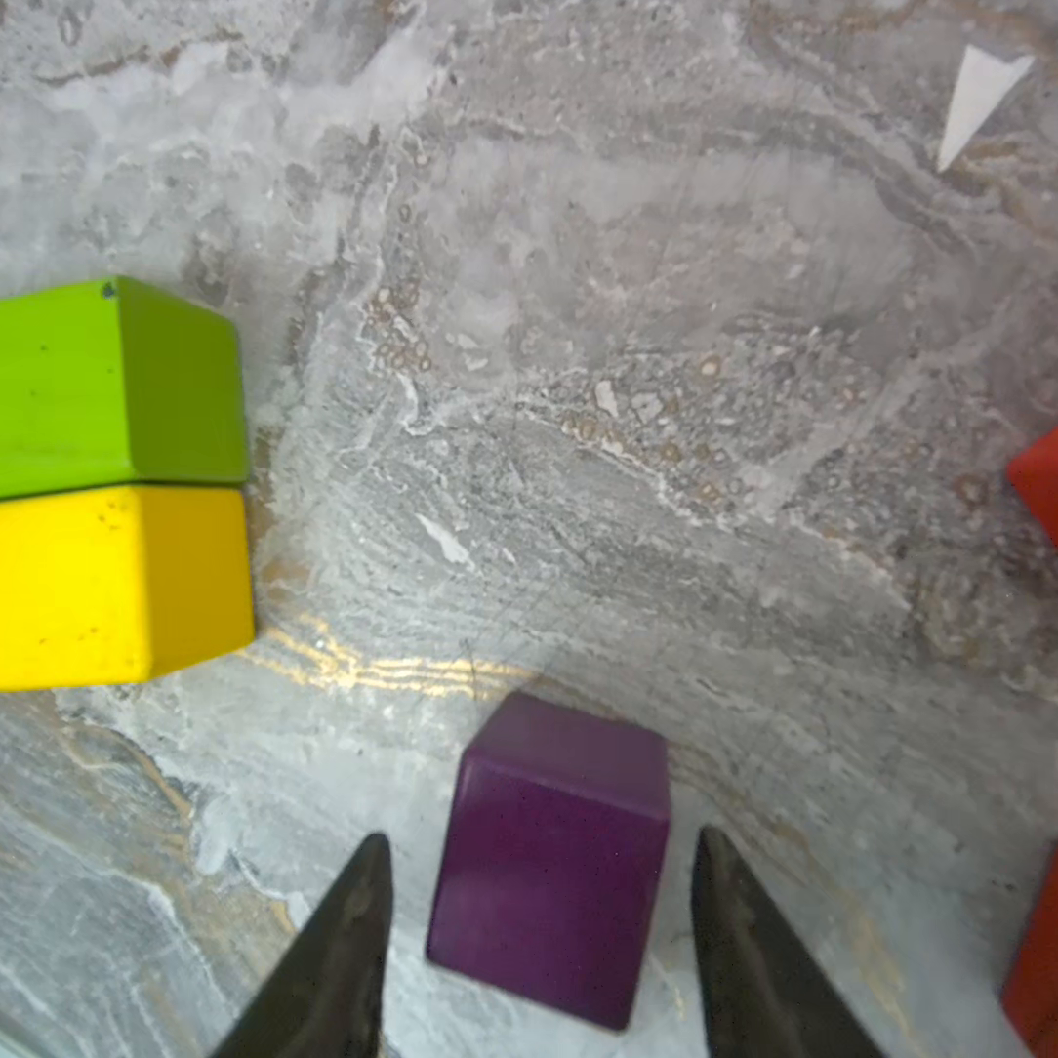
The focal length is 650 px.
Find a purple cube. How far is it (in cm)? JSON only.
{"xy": [562, 784], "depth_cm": 8.7}
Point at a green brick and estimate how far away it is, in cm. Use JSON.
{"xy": [74, 386], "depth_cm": 10.1}
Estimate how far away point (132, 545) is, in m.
0.101
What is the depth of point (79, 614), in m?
0.101
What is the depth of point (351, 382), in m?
0.124
